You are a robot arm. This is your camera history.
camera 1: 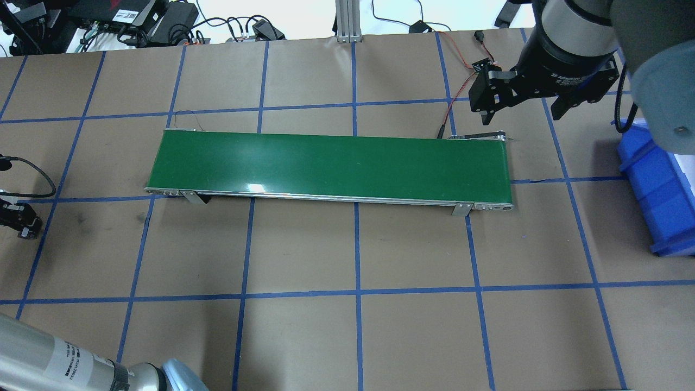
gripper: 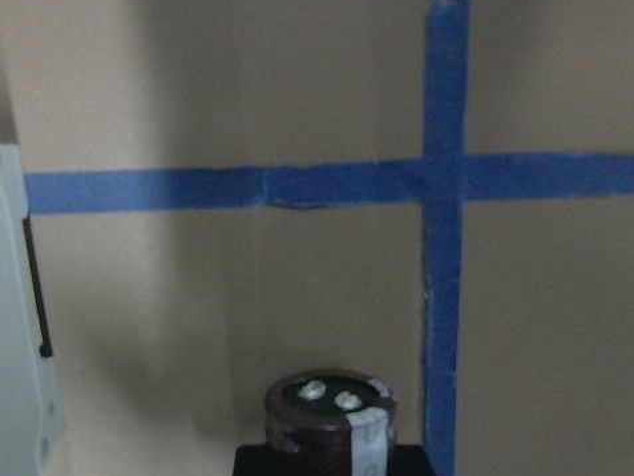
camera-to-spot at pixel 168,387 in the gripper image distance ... 16cm.
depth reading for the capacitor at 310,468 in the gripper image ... 13cm.
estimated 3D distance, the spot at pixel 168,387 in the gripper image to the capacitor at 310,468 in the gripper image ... 5cm.
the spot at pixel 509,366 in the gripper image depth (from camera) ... 16cm.
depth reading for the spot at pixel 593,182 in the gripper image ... 15cm.
